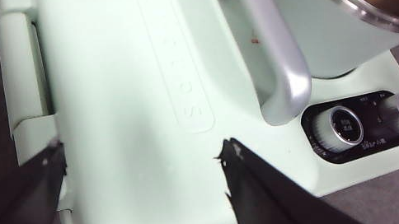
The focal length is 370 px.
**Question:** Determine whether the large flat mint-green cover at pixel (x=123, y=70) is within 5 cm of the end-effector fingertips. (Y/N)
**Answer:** N

